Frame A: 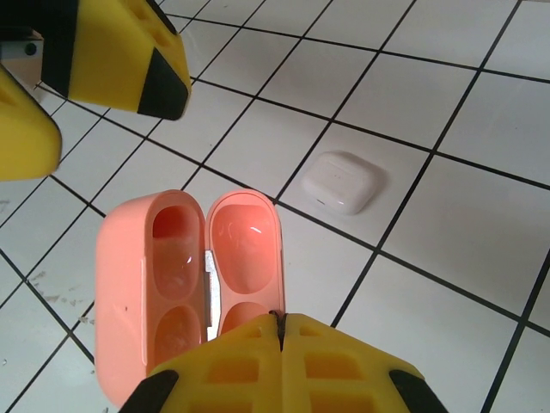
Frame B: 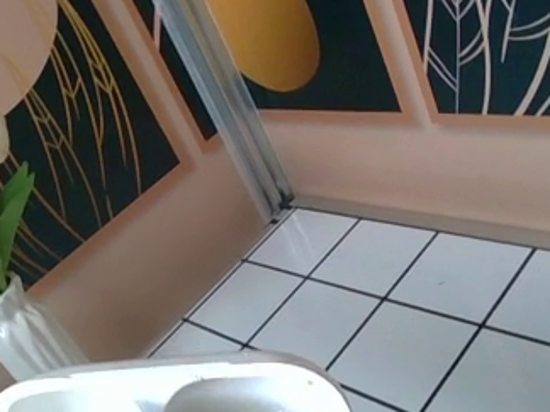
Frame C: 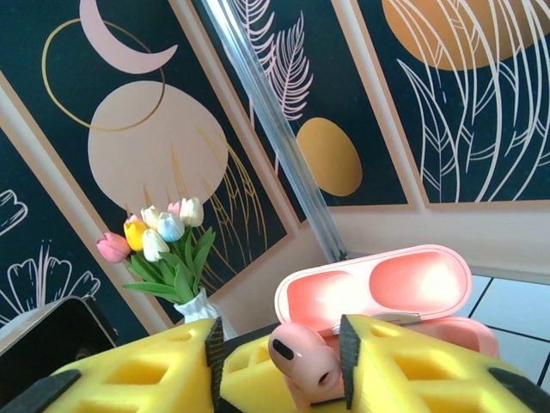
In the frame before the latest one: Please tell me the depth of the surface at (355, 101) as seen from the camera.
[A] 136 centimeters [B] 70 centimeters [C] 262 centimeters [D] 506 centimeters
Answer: [B] 70 centimeters
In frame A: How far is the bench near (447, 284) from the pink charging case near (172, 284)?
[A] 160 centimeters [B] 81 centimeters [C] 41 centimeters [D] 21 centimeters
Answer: [D] 21 centimeters
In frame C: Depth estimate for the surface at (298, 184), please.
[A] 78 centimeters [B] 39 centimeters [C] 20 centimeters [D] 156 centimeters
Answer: [A] 78 centimeters
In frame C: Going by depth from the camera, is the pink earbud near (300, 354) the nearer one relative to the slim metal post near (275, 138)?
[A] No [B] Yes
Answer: [B] Yes
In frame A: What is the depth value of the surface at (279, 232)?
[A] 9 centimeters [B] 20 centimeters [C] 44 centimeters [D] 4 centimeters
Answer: [A] 9 centimeters
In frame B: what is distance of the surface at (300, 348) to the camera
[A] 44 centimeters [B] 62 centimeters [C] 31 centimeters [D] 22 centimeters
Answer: [B] 62 centimeters
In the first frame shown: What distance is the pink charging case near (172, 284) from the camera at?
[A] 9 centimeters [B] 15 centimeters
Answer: [A] 9 centimeters
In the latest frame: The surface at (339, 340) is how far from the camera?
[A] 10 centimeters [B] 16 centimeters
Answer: [A] 10 centimeters
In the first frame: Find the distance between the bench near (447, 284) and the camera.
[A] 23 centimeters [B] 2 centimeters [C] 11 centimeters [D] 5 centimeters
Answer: [A] 23 centimeters
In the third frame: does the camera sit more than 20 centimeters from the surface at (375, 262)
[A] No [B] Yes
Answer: [A] No
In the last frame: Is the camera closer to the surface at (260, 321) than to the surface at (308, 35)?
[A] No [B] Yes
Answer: [A] No
